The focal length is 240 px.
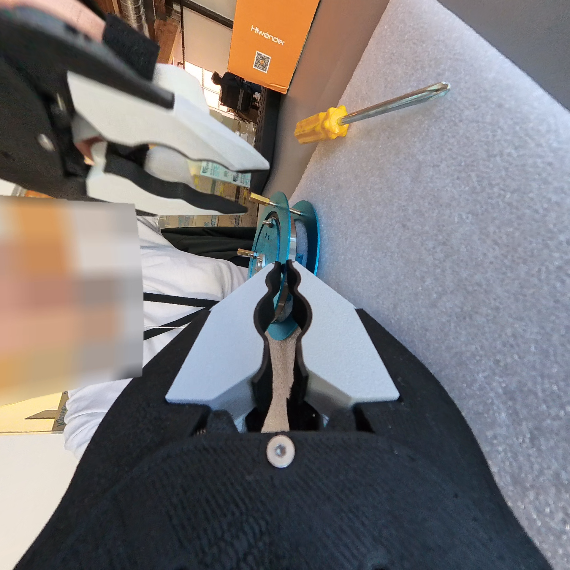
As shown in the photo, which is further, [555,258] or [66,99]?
[66,99]

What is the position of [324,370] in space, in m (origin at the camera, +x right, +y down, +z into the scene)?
(0.012, 0.026, 0.071)

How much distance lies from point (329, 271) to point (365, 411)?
0.297 ft

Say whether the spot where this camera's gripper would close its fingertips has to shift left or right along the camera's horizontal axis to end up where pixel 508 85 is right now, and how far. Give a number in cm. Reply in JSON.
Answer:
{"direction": "right", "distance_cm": 6.3}

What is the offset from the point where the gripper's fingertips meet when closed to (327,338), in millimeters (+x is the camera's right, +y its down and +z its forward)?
(16, 32, -71)

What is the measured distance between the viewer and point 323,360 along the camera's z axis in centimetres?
7.5

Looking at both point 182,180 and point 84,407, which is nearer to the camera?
point 182,180

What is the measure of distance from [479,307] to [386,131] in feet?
0.30

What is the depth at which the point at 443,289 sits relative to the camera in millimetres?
73

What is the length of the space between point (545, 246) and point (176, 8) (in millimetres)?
7788

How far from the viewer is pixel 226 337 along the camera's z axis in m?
0.08

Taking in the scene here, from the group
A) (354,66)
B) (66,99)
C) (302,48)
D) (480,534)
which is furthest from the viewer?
(302,48)

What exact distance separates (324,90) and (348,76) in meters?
0.05

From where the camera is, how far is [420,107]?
0.09 m

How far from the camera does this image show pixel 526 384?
0.05 metres

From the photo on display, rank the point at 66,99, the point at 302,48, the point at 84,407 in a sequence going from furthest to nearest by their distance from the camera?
the point at 84,407, the point at 302,48, the point at 66,99

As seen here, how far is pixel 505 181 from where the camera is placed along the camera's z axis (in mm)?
62

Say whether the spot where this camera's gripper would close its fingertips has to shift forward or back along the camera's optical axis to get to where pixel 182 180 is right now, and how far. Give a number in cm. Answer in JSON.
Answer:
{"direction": "forward", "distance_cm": 2.5}

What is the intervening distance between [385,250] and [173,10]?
25.505ft

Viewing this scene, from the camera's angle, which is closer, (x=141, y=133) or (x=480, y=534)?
(x=480, y=534)

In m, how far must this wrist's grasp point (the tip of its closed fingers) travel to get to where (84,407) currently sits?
0.46

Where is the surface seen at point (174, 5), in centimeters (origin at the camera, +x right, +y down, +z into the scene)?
(-224.6, -569.8, 487.0)

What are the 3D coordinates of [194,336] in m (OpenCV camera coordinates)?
(-0.032, 0.018, 0.084)

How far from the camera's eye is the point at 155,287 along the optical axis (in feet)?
1.51

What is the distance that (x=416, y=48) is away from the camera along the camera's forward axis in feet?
0.34

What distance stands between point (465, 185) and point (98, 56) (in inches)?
5.76

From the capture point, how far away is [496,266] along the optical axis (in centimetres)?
6.1
